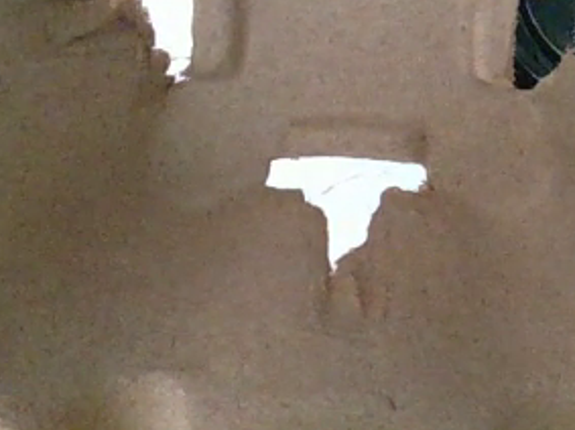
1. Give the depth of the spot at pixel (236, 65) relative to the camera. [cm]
Depth: 10.9 cm.
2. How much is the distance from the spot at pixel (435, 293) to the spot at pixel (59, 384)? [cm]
Best guess: 4.4 cm.
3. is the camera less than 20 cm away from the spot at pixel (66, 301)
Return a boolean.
True
